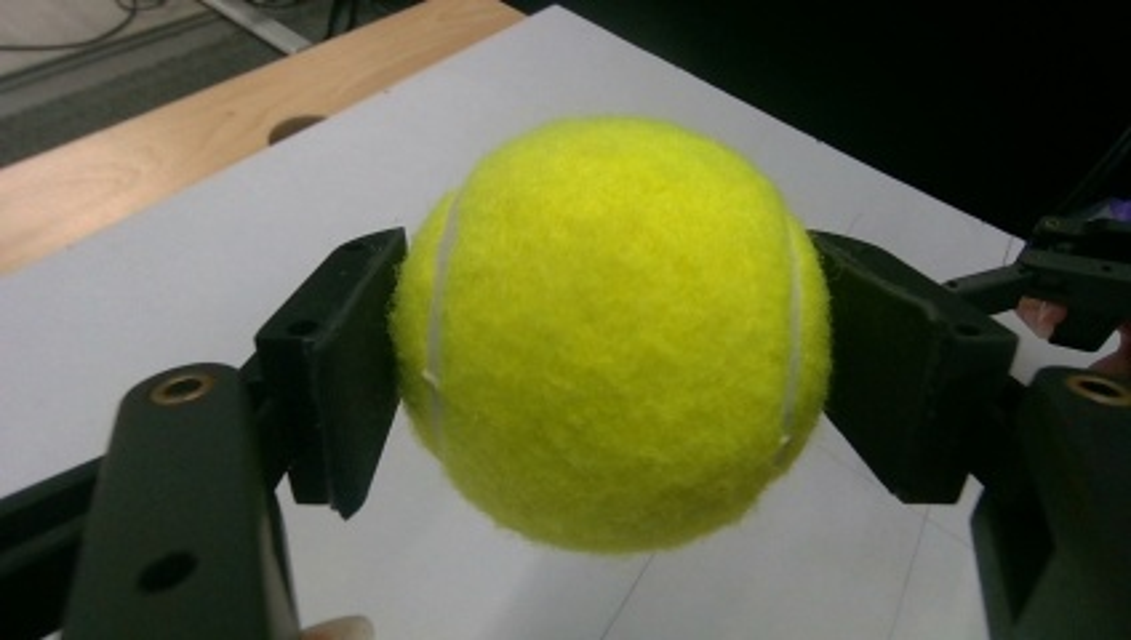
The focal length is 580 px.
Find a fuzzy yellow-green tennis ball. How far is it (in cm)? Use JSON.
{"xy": [606, 326], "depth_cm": 7.2}
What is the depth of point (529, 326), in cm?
7.4
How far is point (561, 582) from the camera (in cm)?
21.8
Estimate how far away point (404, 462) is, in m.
0.237
